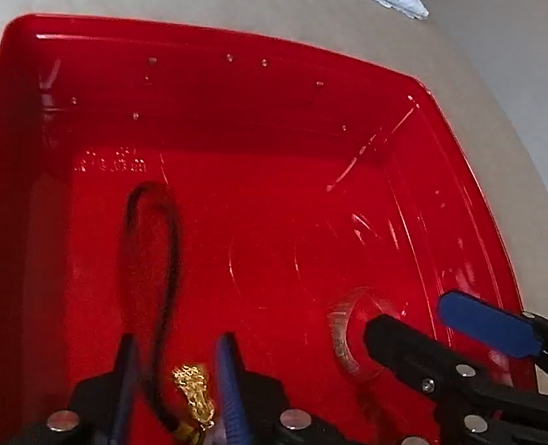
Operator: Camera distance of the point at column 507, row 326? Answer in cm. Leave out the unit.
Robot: 15.9
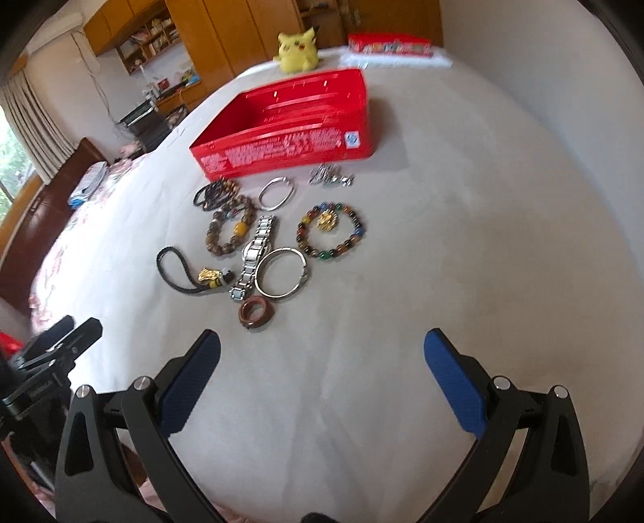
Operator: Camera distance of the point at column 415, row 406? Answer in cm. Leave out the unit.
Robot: 13.7
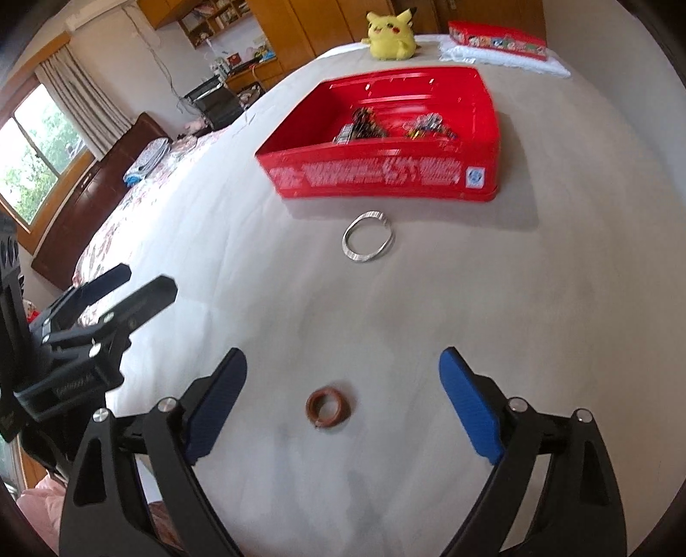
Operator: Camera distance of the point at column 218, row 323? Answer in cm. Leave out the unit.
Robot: 24.2
